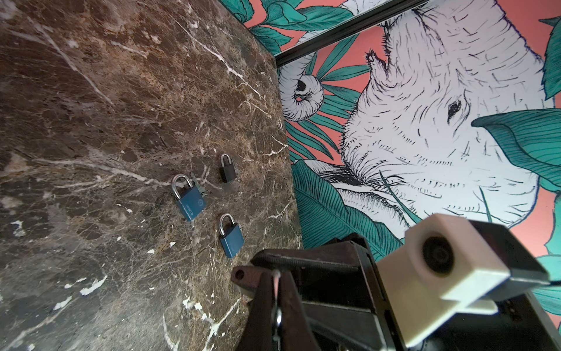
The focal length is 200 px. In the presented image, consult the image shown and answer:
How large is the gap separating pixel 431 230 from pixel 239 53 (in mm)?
519

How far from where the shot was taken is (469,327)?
5.76 inches

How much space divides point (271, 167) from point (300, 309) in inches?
19.30

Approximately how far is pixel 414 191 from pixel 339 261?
57.3cm

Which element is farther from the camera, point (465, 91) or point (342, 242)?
point (465, 91)

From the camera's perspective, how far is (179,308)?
265mm

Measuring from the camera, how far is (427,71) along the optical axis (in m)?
0.561

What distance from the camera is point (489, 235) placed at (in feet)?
0.332

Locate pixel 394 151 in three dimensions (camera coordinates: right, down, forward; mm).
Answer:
(371, -50, 606)

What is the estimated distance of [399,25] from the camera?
589 millimetres

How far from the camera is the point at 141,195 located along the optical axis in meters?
0.244

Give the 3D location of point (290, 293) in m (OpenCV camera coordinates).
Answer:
(0.006, 0.045, 0.077)

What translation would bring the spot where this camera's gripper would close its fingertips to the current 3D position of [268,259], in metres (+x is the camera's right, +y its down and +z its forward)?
(-0.003, 0.007, 0.041)

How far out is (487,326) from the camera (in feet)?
0.460

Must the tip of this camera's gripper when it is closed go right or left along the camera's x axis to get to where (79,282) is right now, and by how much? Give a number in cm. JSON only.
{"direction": "left", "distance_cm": 18.2}

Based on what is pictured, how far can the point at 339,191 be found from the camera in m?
0.688

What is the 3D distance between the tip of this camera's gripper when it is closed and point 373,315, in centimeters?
8.2

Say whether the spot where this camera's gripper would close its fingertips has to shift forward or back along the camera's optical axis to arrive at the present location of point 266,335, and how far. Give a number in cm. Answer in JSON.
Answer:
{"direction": "back", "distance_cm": 3.4}

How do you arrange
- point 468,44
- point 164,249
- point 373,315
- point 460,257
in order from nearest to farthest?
point 460,257 < point 373,315 < point 164,249 < point 468,44

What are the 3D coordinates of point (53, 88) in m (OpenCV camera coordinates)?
(-0.211, -0.072, 0.187)

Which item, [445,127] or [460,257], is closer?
[460,257]

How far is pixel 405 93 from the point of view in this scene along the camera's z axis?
58.7 cm

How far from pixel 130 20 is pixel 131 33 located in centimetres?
1.7

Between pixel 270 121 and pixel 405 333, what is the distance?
0.526m

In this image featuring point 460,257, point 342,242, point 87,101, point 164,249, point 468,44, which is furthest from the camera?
point 468,44

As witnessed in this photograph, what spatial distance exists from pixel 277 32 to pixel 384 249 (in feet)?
2.411

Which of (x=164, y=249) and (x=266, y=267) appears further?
(x=164, y=249)
